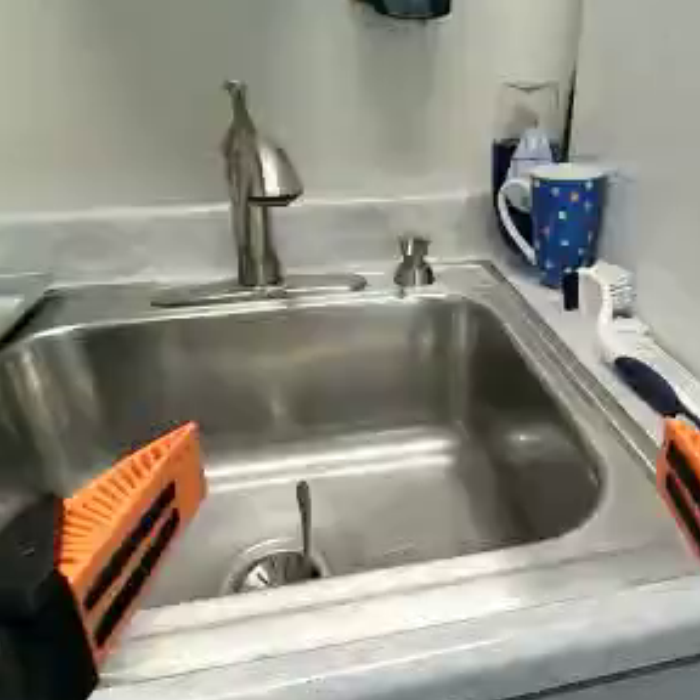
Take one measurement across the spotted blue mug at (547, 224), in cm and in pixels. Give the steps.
True span ~ 12.8 cm
Endpoints: (501, 224), (601, 224)
Span in the image = 601 - 501 = 100 px
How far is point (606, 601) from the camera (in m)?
0.326
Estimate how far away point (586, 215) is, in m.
0.683
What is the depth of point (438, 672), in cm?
29.8
